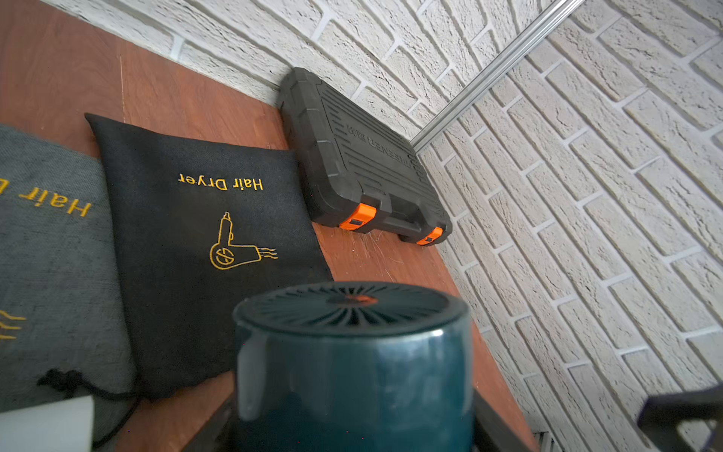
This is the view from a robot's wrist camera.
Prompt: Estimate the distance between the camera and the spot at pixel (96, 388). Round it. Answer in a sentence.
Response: The camera is 15 centimeters from the spot at pixel (96, 388).

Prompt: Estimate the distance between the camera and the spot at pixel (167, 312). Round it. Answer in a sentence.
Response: The camera is 20 centimeters from the spot at pixel (167, 312).

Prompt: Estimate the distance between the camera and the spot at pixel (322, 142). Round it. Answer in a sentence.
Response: The camera is 35 centimeters from the spot at pixel (322, 142).

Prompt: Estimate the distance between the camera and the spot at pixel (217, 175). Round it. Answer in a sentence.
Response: The camera is 29 centimeters from the spot at pixel (217, 175).

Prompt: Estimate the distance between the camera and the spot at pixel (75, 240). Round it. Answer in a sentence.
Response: The camera is 18 centimeters from the spot at pixel (75, 240).

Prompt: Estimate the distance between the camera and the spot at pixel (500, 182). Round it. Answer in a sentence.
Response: The camera is 63 centimeters from the spot at pixel (500, 182).

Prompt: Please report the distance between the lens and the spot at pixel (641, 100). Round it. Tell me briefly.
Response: Looks like 48 centimeters.

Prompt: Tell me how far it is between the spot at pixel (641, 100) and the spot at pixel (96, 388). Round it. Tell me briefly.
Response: Estimated: 84 centimeters.

